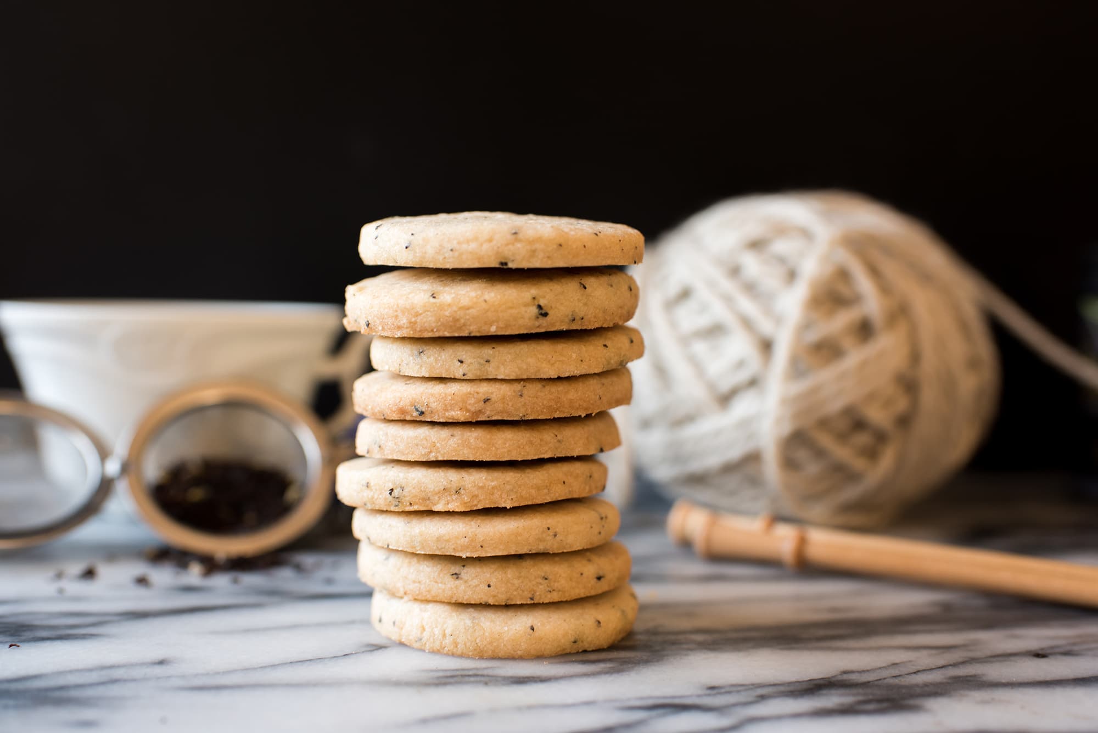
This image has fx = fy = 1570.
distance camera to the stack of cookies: 0.286 m
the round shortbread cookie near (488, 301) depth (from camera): 0.280 m
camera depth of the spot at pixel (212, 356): 0.376 m
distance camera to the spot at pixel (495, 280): 0.285 m
